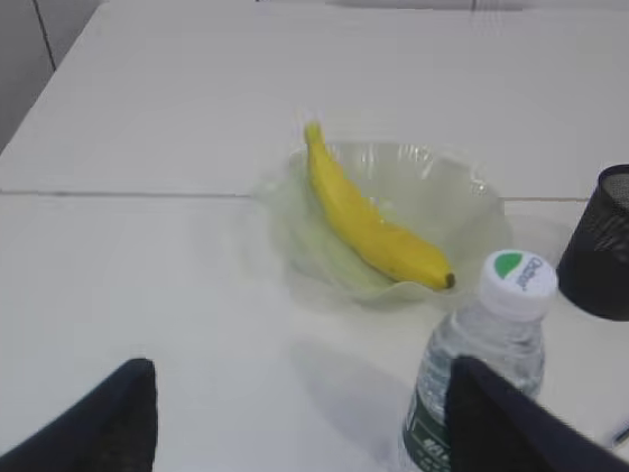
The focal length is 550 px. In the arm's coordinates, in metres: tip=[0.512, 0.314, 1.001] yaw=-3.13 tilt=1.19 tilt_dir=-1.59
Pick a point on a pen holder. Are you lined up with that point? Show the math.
Pen holder: at (608, 241)
Going straight down, the gripper lands: below the image
Error right in the image ≈ 0.257 m
Error up in the image ≈ 0.257 m
Image right, in the arm's axes = (cos(yaw), sin(yaw)) = (cos(-3.13), sin(-3.13)) = (-1.000, -0.012)
Image up, in the arm's axes = (-sin(yaw), cos(yaw)) = (0.012, -1.000)
Move = error right × image right + error up × image up = 0.257 × (-1.000, -0.012) + 0.257 × (0.012, -1.000) = (-0.254, -0.260) m
New position = tip + move = (0.512, 0.314) + (-0.254, -0.260) = (0.258, 0.054) m
Length of the move = √((-0.254)² + (-0.260)²) = 0.363 m
Lined up (within 0.02 m)? 0.363 ≥ 0.02, so no
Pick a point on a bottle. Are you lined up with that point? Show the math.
Bottle: at (435, 387)
Going straight down, the gripper lands: below the image
Error right in the image ≈ 0.086 m
Error up in the image ≈ 0.099 m
Image right, in the arm's axes = (cos(yaw), sin(yaw)) = (cos(-3.13), sin(-3.13)) = (-1.000, -0.012)
Image up, in the arm's axes = (-sin(yaw), cos(yaw)) = (0.012, -1.000)
Move = error right × image right + error up × image up = 0.086 × (-1.000, -0.012) + 0.099 × (0.012, -1.000) = (-0.085, -0.100) m
New position = tip + move = (0.512, 0.314) + (-0.085, -0.100) = (0.427, 0.214) m
Length of the move = √((-0.085)² + (-0.100)²) = 0.131 m
Lined up (within 0.02 m)? 0.131 ≥ 0.02, so no
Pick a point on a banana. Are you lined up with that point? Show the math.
Banana: at (373, 224)
Going straight down, the gripper lands: below the image
Error right in the image ≈ 0.087 m
Error up in the image ≈ 0.304 m
Image right, in the arm's axes = (cos(yaw), sin(yaw)) = (cos(-3.13), sin(-3.13)) = (-1.000, -0.012)
Image up, in the arm's axes = (-sin(yaw), cos(yaw)) = (0.012, -1.000)
Move = error right × image right + error up × image up = 0.087 × (-1.000, -0.012) + 0.304 × (0.012, -1.000) = (-0.083, -0.305) m
New position = tip + move = (0.512, 0.314) + (-0.083, -0.305) = (0.429, 0.009) m
Length of the move = √((-0.083)² + (-0.305)²) = 0.316 m
Lined up (within 0.02 m)? 0.316 ≥ 0.02, so no
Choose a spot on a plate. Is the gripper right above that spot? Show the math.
Plate: at (446, 196)
Going straight down, the gripper lands: below the image
Error right in the image ≈ 0.163 m
Error up in the image ≈ 0.360 m
Image right, in the arm's axes = (cos(yaw), sin(yaw)) = (cos(-3.13), sin(-3.13)) = (-1.000, -0.012)
Image up, in the arm's axes = (-sin(yaw), cos(yaw)) = (0.012, -1.000)
Move = error right × image right + error up × image up = 0.163 × (-1.000, -0.012) + 0.360 × (0.012, -1.000) = (-0.159, -0.362) m
New position = tip + move = (0.512, 0.314) + (-0.159, -0.362) = (0.353, -0.048) m
Length of the move = √((-0.159)² + (-0.362)²) = 0.395 m
Lined up (within 0.02 m)? 0.395 ≥ 0.02, so no
